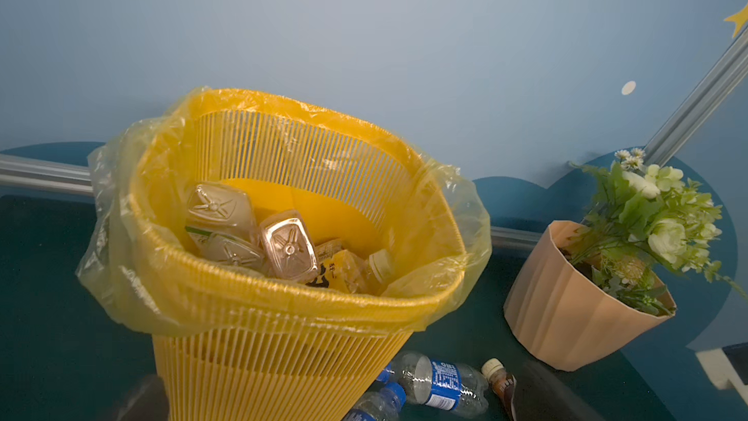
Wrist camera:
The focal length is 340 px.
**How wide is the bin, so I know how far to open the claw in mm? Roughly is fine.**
243 mm

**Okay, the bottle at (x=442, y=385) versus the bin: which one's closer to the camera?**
The bin

